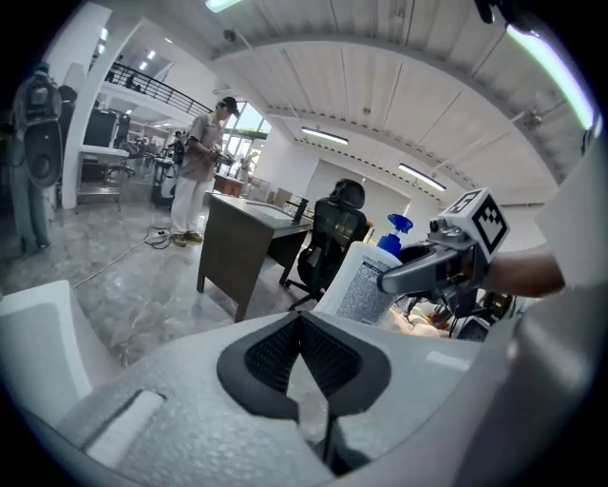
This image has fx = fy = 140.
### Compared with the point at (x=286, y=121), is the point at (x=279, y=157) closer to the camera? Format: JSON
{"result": false}

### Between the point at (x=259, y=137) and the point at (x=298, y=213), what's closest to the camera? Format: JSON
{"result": "point at (x=298, y=213)"}

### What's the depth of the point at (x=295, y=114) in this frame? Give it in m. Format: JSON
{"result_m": 2.64}

